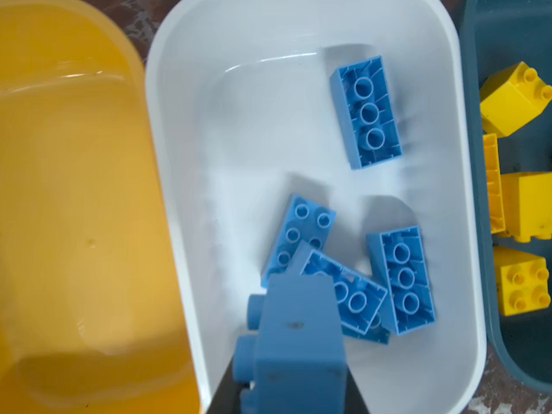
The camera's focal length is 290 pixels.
Estimate the distance between the camera and the blue lego seen at x=295, y=347.
~0.063 metres.
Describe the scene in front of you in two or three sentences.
A white tub holding several blue toy bricks sits in the middle, and my gripper is holding another blue brick above it. To the left is a yellow-orange tub that looks empty in the part I can see. To the right is a dark teal container with several yellow bricks in it.
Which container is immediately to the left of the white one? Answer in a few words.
The yellow-orange tub
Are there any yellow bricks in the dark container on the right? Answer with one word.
Yes
Estimate depth: pixel x=323, y=217.
~0.195 metres.
